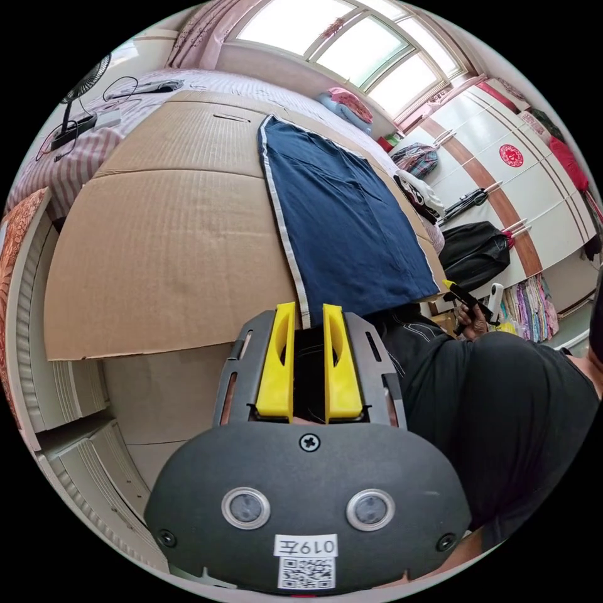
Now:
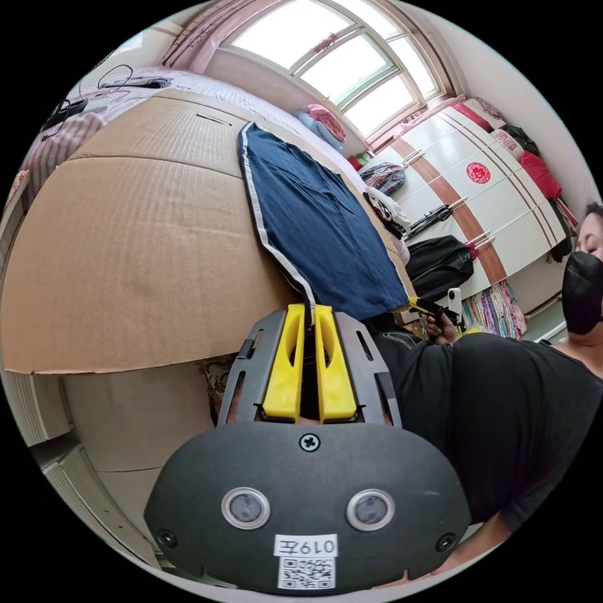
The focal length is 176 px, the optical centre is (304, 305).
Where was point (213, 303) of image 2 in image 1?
[240, 296]
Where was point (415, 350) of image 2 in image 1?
[433, 343]
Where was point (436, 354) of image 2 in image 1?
[455, 350]
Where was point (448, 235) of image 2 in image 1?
[484, 220]
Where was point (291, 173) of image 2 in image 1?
[313, 165]
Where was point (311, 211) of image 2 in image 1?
[333, 203]
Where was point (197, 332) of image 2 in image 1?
[226, 320]
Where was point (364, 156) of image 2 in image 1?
[394, 136]
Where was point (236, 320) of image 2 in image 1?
[259, 310]
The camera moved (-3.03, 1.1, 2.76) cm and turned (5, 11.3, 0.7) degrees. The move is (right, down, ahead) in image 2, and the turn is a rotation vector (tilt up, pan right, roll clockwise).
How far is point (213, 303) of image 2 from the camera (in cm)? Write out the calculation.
In image 1: (240, 296)
Lens distortion: too large to triangulate
Estimated depth ≈ 18.6 cm
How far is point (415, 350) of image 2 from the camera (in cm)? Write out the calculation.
In image 1: (433, 343)
Lens distortion: too large to triangulate
Estimated depth ≈ 35.8 cm
